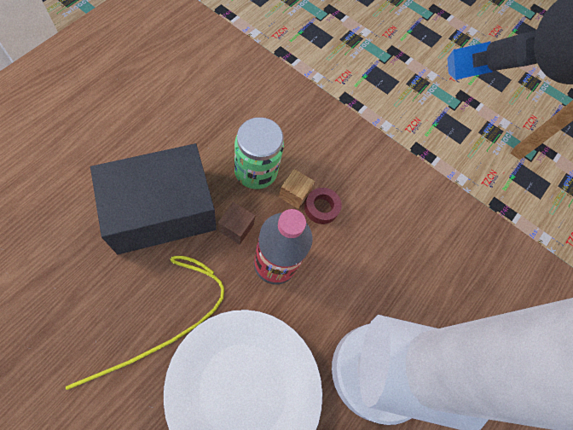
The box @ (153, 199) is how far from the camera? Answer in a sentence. In this image, the depth of the box @ (153, 199) is roughly 53.0 cm.
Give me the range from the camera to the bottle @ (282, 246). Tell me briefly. Measured from the camera, the bottle @ (282, 246) is 46.7 cm away.
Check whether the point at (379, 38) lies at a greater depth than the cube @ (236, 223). Yes.
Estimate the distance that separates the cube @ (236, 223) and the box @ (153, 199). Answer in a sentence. The actual distance between the cube @ (236, 223) and the box @ (153, 199) is close to 12.4 cm.
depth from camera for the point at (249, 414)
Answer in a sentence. The camera sees the point at (249, 414) at a depth of 52.1 cm.
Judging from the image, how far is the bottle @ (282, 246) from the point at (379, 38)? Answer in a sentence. Taking depth into account, the bottle @ (282, 246) and the point at (379, 38) are 184.1 cm apart.
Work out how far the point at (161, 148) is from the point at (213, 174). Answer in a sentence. In the real scene, the point at (161, 148) and the point at (213, 174) are separated by 10.1 cm, point to point.
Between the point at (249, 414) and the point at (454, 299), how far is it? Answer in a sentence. The distance of the point at (454, 299) from the point at (249, 414) is about 34.4 cm.
